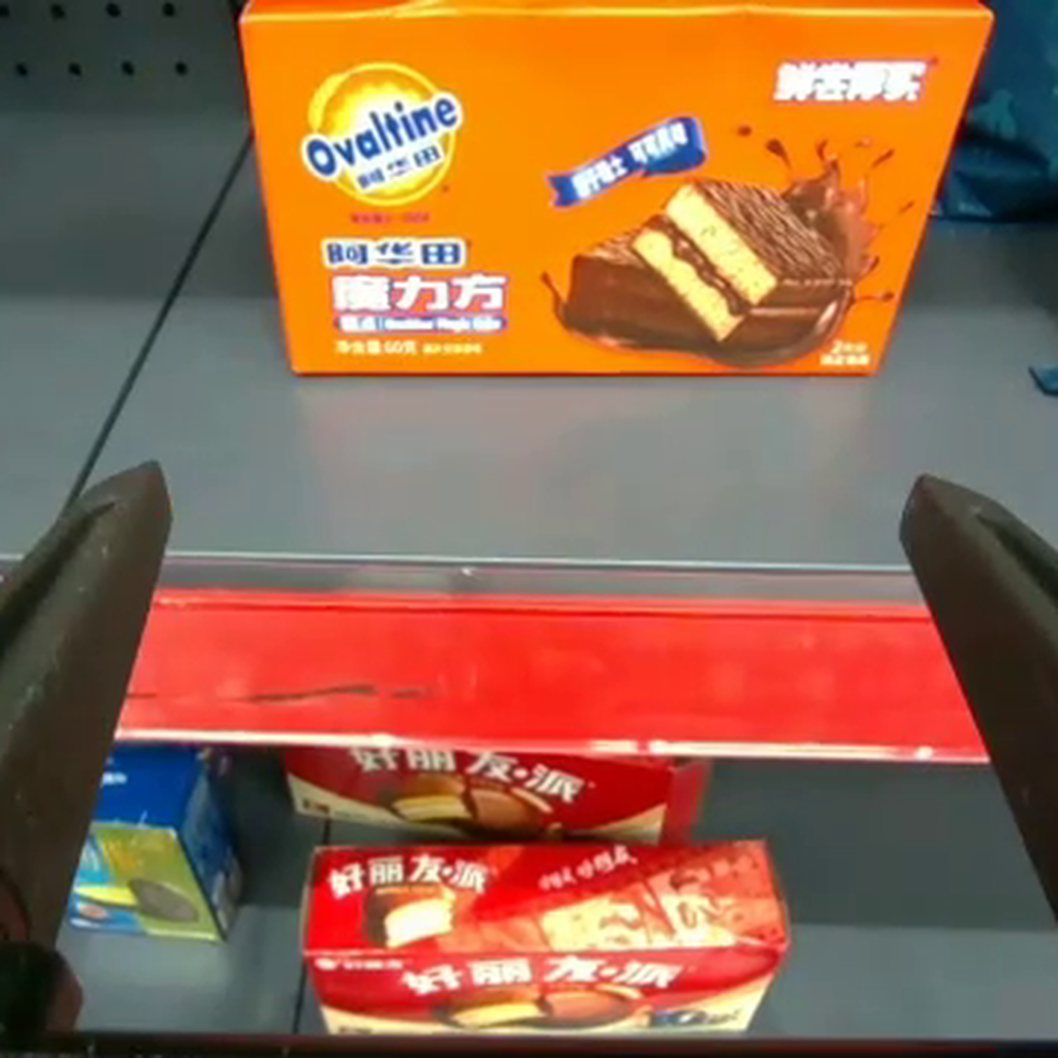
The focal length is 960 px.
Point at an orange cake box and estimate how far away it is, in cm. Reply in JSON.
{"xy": [612, 180], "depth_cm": 26.3}
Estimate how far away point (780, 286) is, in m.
0.28
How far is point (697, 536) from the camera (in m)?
0.25
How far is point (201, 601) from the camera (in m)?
0.24
